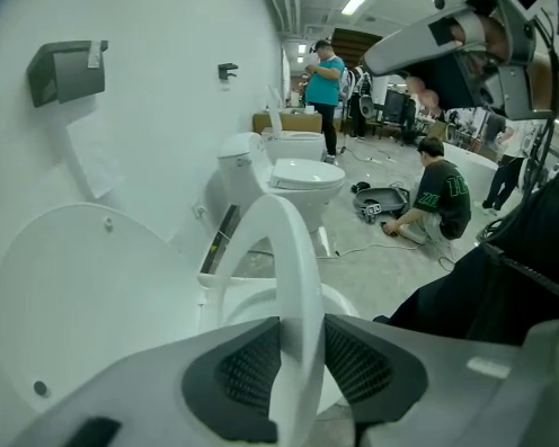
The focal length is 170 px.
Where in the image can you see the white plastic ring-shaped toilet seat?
[298, 277]

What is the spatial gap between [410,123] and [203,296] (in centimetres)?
473.7

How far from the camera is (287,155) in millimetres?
1715

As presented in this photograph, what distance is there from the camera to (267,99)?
4.847 ft

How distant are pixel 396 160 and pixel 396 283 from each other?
237.7cm

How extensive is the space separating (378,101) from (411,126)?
96.5cm

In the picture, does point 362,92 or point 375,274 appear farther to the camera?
point 362,92

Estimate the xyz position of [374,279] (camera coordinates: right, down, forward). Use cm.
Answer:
(56.1, 33.0, 87.9)

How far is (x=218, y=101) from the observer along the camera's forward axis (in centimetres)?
102.0

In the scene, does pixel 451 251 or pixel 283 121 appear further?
pixel 283 121

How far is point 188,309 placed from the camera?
359 millimetres

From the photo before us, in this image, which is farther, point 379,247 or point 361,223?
point 361,223

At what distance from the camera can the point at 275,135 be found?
1.60 m

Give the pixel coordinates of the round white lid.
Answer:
(88,288)

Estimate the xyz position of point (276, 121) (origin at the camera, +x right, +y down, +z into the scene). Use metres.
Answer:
(-0.041, -1.047, 1.614)

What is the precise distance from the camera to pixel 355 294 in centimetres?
82.8

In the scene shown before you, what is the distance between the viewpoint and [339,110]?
11.277 feet

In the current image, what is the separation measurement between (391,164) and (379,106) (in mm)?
1977

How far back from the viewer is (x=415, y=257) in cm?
95.8
